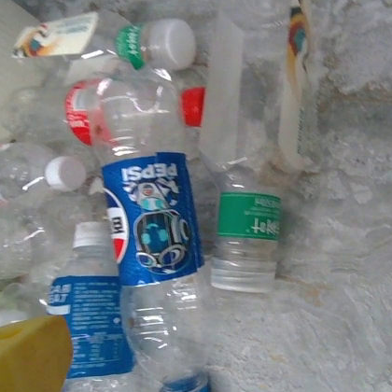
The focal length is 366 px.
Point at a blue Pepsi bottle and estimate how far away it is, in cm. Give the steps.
Position in the image: (154, 217)
Opposite edges: (116, 251), (198, 238)
Apparent size = √((198 - 116)² + (251 - 238)²) = 83 px
Real size ≈ 5.1 cm
Depth = focal length × real size / apparent size = 366 × 5.1 / 83 = 22.5 cm
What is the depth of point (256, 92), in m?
0.292
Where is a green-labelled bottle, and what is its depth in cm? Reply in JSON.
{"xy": [247, 226], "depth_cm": 21.4}
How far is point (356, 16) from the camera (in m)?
0.264
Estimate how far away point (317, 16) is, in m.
0.279
